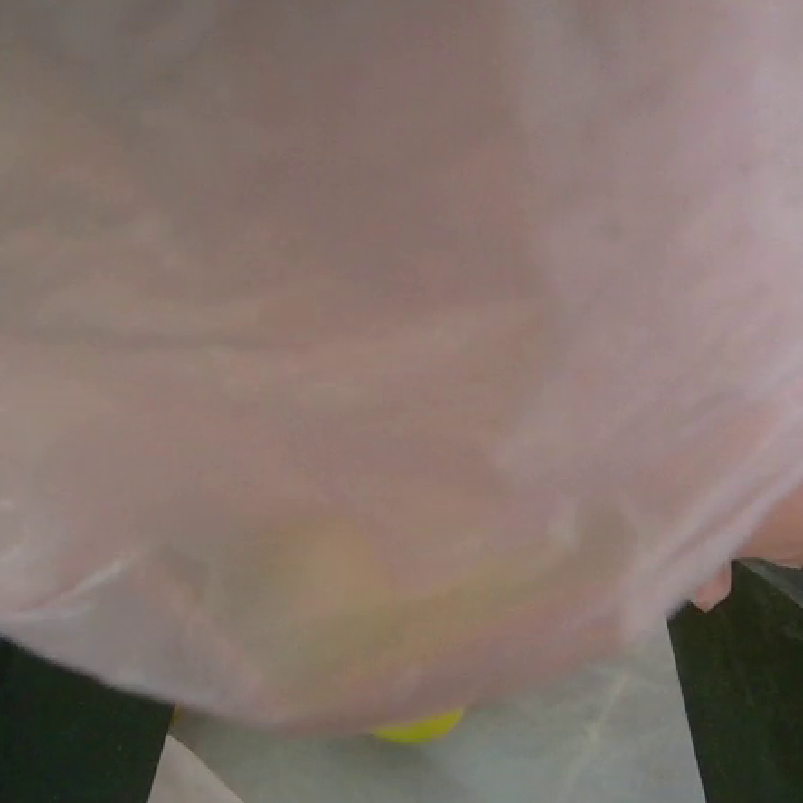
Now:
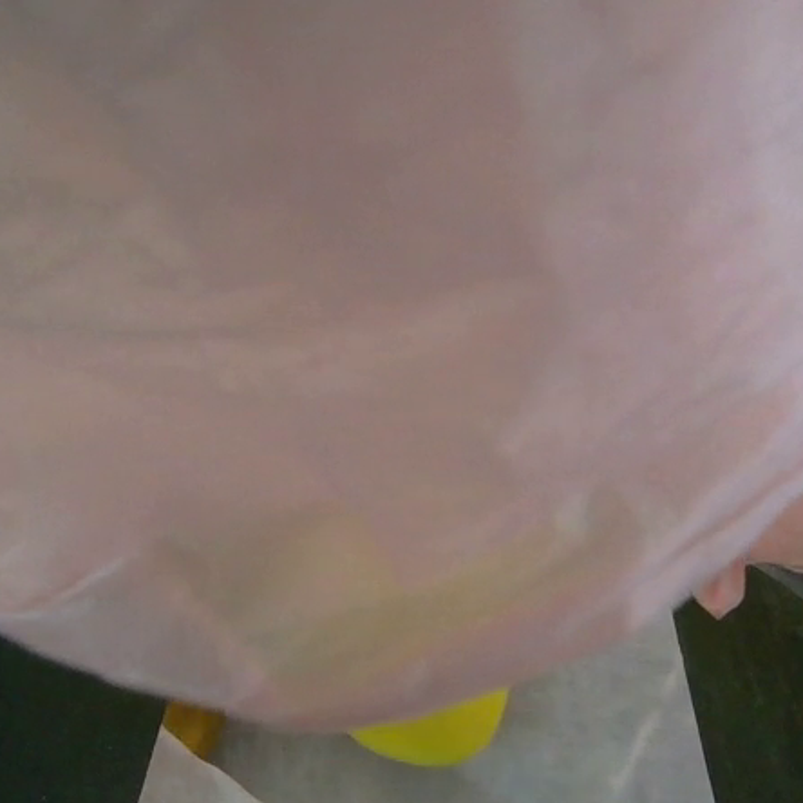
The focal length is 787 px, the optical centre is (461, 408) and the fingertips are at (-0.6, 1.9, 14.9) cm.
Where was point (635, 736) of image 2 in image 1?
[600, 726]
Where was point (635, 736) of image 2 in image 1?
[600, 726]
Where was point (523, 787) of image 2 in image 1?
[494, 773]
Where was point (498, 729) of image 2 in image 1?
[465, 712]
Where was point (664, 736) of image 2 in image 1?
[628, 726]
